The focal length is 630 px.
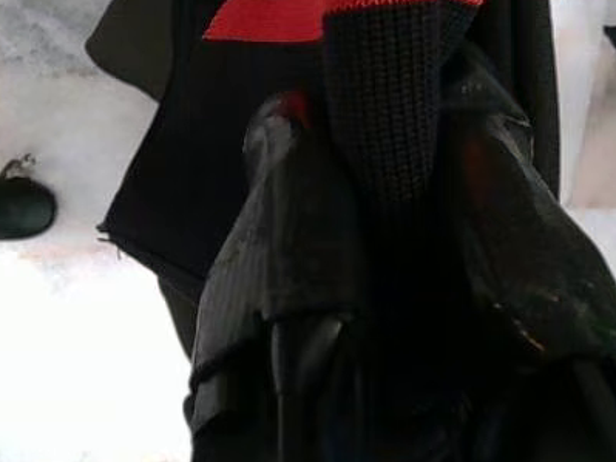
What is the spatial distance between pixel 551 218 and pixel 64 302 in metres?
0.706

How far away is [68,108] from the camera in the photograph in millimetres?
650

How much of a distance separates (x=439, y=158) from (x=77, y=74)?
654 mm

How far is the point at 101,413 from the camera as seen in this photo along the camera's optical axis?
726 millimetres

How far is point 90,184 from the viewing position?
0.669m

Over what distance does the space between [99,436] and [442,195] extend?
0.748 m

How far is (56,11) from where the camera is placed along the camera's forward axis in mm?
638

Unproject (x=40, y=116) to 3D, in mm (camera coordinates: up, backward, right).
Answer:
(121, -648, -283)

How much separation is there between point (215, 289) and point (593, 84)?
2.967 feet

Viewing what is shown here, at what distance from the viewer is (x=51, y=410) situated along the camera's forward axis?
0.706m

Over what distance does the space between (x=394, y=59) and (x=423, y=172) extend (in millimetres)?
12

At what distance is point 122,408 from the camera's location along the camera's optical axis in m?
0.731

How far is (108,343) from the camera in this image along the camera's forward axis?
0.717m

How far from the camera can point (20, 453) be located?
70.6cm

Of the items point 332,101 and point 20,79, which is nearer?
point 332,101

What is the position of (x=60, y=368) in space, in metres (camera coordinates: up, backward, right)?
(-0.150, -0.703, -0.273)

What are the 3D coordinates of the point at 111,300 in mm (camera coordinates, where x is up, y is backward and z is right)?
(-77, -709, -221)

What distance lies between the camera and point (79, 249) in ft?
2.233

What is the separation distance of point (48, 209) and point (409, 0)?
2.190ft
